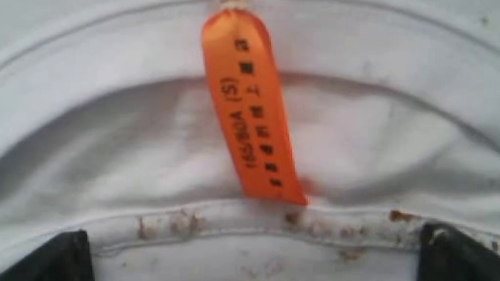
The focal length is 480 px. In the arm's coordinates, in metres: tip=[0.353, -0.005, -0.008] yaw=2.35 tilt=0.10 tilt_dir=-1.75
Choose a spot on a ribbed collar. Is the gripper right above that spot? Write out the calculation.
Ribbed collar: at (260, 259)
Where the gripper would land: (255, 252)
Offset right in the image ≈ 0.001 m
Offset up in the image ≈ -0.002 m
Image right, in the arm's axes = (cos(yaw), sin(yaw)) = (cos(2.35), sin(2.35)) = (-0.703, 0.711)
Image up, in the arm's axes = (-sin(yaw), cos(yaw)) = (-0.711, -0.703)
Move = offset right × image right + offset up × image up = 0.001 × (-0.703, 0.711) + (-0.002) × (-0.711, -0.703) = (0.001, 0.002) m
Goal = tip + move = (0.353, -0.005) + (0.001, 0.002) = (0.354, -0.003) m
Distance to move = √(0.001² + 0.002²) = 0.002 m
Lined up (within 0.02 m)? 0.002 < 0.02, so yes
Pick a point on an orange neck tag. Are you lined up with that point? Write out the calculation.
Orange neck tag: at (250, 109)
Where the gripper would land: (255, 252)
Offset right in the image ≈ -0.001 m
Offset up in the image ≈ 0.042 m
Image right, in the arm's axes = (cos(yaw), sin(yaw)) = (cos(2.35), sin(2.35)) = (-0.703, 0.711)
Image up, in the arm's axes = (-sin(yaw), cos(yaw)) = (-0.711, -0.703)
Move = offset right × image right + offset up × image up = -0.001 × (-0.703, 0.711) + 0.042 × (-0.711, -0.703) = (-0.029, -0.030) m
Goal = tip + move = (0.353, -0.005) + (-0.029, -0.030) = (0.324, -0.035) m
Distance to move = √((-0.029)² + (-0.030)²) = 0.042 m
Lined up (within 0.02 m)? 0.042 ≥ 0.02, so no
